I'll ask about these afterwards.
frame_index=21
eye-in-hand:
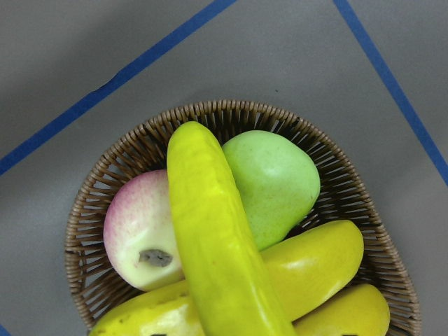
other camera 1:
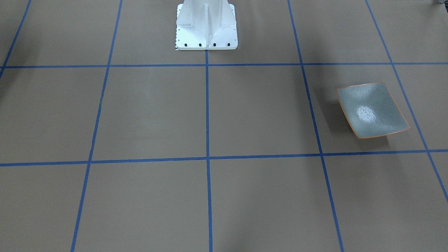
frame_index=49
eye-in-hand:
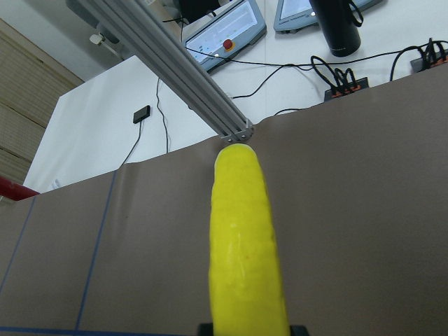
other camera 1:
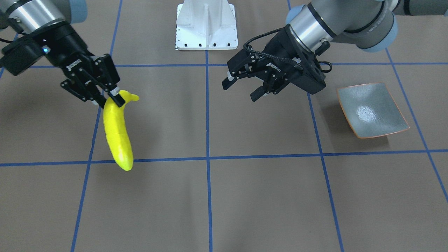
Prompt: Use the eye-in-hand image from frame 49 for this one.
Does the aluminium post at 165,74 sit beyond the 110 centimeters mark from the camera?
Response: nope

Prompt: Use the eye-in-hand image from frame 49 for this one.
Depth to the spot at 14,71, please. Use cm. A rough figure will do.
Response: roughly 211 centimeters

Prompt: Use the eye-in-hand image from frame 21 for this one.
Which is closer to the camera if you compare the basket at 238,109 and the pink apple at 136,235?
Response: the pink apple

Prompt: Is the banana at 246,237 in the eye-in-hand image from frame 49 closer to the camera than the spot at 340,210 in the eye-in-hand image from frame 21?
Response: yep

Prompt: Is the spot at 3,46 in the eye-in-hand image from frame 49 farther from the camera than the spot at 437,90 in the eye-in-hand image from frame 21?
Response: yep

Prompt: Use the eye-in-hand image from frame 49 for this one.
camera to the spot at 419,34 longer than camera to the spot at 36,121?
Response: nope

